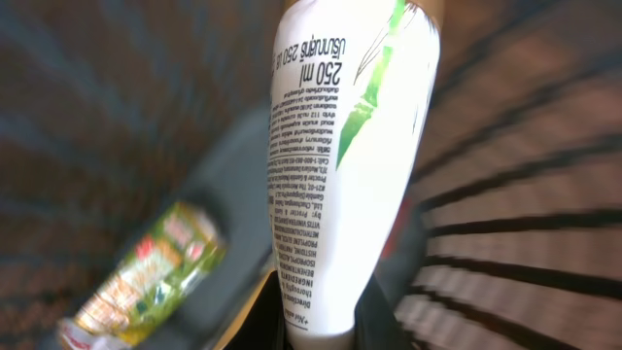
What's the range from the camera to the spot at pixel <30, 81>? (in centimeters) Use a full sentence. The spot at pixel <30, 81> appears at a camera distance of 12.8 cm.
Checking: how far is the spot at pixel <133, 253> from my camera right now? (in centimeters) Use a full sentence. From the viewpoint of this photo, the spot at pixel <133, 253> is 23.5 cm away.
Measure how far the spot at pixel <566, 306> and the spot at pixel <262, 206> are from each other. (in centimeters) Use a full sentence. The spot at pixel <262, 206> lies at a distance from the spot at pixel <566, 306> of about 22.2 cm.
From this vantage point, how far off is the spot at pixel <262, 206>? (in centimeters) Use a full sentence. Seen from the camera, the spot at pixel <262, 206> lies at a depth of 29.1 cm.
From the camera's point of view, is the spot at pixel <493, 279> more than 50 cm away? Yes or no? no
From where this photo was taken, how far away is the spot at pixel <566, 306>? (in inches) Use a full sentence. The distance between the lens and the spot at pixel <566, 306> is 6.1 in.
